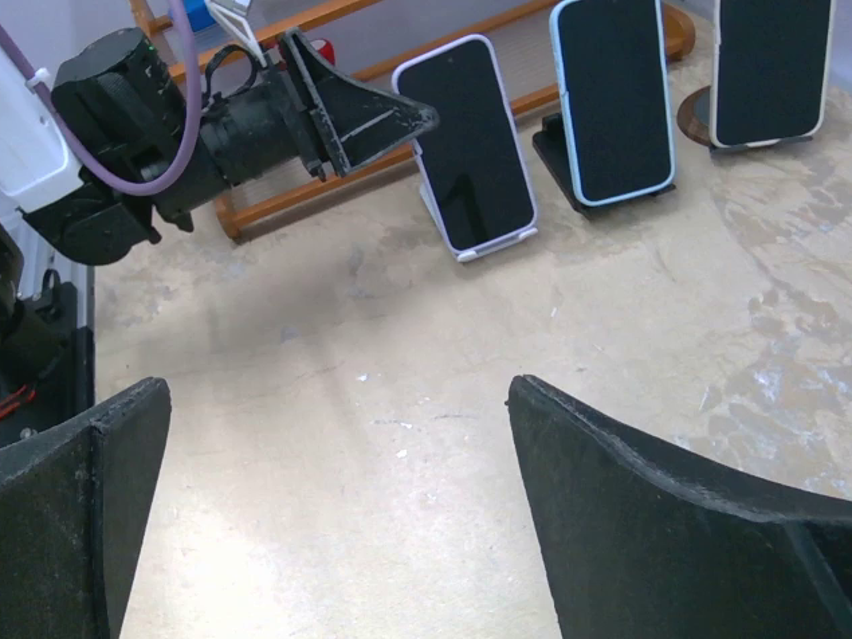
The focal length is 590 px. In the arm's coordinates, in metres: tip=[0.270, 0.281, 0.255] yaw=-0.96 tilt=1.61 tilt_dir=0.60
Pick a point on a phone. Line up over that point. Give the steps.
Phone: at (608, 42)
Going straight down, the gripper lands at: (459, 625)
Gap right in the image ≈ 0.169 m
Gap up in the image ≈ 0.338 m
Image right, in the arm's axes = (cos(yaw), sin(yaw)) = (cos(-0.96), sin(-0.96)) = (0.574, -0.819)
Image up, in the arm's axes = (-sin(yaw), cos(yaw)) = (0.819, 0.574)
Move = gap right × image right + gap up × image up = 0.169 × (0.574, -0.819) + 0.338 × (0.819, 0.574) = (0.374, 0.056) m
Goal = tip + move = (0.270, 0.281) + (0.374, 0.056) = (0.644, 0.337) m
Distance to move = √(0.374² + 0.056²) = 0.378 m
Lined up already (within 0.02 m)? 0.378 ≥ 0.02, so no
